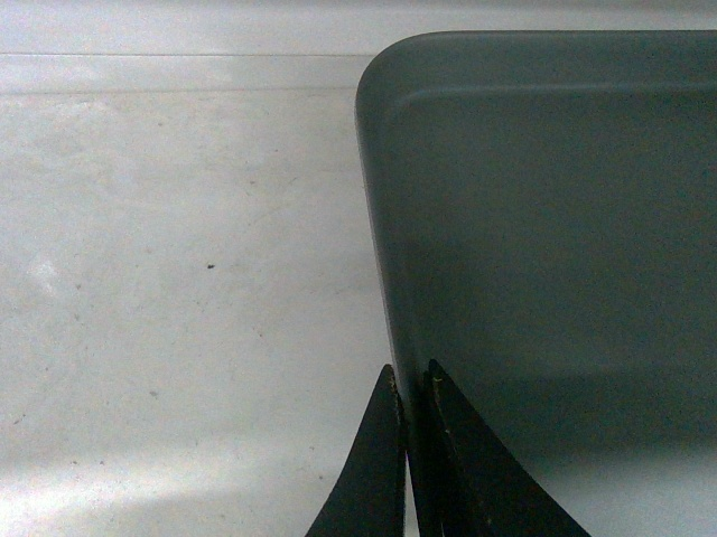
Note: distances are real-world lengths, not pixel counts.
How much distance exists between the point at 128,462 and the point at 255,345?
0.181 ft

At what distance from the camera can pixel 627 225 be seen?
13.0cm

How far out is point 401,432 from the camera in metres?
0.08

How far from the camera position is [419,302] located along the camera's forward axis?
11.2 centimetres

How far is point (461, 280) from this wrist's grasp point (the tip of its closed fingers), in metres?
0.03

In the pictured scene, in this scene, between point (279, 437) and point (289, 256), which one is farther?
point (289, 256)

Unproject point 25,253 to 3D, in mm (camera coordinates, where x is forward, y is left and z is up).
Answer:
(184, 140, 10)

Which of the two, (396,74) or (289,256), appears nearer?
(396,74)

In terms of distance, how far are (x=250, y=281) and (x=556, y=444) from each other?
0.13 meters

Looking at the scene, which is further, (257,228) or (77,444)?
(257,228)

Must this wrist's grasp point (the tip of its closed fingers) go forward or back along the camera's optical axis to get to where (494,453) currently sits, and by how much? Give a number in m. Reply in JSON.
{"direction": "back", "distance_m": 0.029}

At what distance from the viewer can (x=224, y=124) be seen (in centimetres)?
23.4

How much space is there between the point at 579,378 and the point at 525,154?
0.07 meters

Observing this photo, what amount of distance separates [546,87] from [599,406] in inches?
4.32

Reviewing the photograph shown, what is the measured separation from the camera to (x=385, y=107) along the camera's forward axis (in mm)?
145

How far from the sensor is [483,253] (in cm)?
12.1

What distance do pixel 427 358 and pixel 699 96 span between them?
0.15m

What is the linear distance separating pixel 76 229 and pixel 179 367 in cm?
8.3

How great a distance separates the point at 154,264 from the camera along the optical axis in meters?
0.19

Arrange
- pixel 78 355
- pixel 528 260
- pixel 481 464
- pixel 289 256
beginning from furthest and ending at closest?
pixel 289 256, pixel 78 355, pixel 528 260, pixel 481 464

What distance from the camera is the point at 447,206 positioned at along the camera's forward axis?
129mm

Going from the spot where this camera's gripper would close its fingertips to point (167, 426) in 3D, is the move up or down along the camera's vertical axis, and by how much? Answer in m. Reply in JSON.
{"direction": "down", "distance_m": 0.028}

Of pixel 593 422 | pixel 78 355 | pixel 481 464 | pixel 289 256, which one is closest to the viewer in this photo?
pixel 481 464

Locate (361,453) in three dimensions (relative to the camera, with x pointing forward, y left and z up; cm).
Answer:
(7.1, 0.1, -2.8)

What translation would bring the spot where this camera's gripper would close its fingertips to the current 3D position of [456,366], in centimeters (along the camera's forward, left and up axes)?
(0.4, -1.2, 0.2)

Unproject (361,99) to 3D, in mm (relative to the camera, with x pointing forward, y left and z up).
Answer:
(137, 2, 54)

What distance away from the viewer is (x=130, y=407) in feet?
0.51
